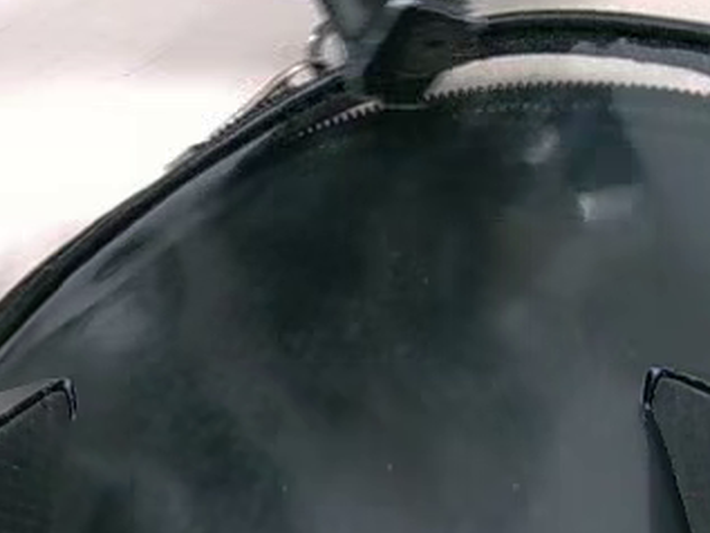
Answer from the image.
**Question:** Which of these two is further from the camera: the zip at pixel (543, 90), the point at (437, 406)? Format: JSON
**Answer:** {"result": "zip at pixel (543, 90)"}

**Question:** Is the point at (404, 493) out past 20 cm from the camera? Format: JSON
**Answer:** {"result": false}

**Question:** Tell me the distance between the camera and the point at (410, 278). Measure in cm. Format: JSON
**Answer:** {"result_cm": 12.8}

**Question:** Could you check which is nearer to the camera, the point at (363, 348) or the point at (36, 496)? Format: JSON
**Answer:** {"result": "point at (36, 496)"}

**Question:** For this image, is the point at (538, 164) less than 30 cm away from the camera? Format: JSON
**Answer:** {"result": true}

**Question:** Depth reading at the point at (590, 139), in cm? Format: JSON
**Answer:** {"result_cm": 13.6}

